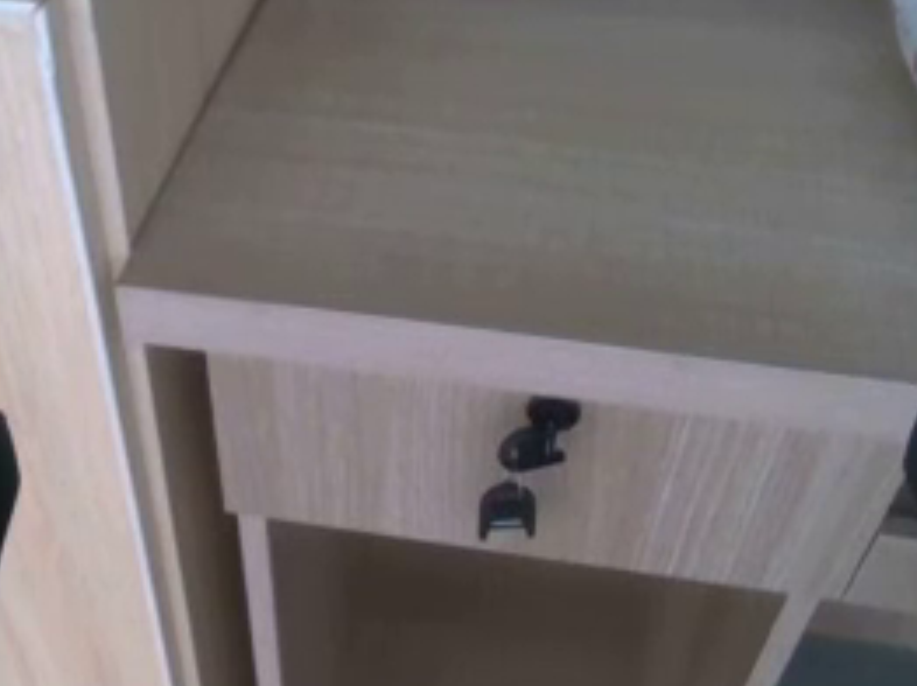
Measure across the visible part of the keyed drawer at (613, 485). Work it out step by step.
True size ≈ 29.0 cm
Opposite edges: (220, 432), (875, 521)
Size in pixels = sqrt((875 - 220)^2 + (521 - 432)^2) = 661 px
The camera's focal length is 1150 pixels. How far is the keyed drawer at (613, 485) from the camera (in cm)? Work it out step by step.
Depth = focal length * true size / size in pixels = 1150 * 29.0 / 661 = 50.5 cm
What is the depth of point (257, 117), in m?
0.529
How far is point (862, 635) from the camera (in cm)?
118.7
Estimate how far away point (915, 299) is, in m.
0.450
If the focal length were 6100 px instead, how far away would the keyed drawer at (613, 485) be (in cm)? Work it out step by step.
Depth = focal length * true size / size in pixels = 6100 * 29.0 / 661 = 267.6 cm
